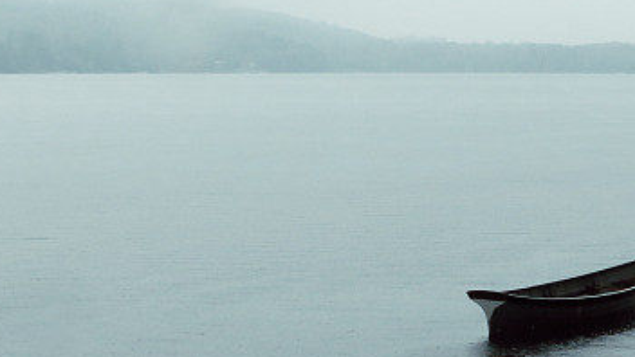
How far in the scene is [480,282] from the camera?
46.5 m

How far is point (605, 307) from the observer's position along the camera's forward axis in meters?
34.6

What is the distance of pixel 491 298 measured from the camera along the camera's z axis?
3253 centimetres

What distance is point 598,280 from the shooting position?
35.9 m

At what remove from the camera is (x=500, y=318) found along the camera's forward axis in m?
33.1

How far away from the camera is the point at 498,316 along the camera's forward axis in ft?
109
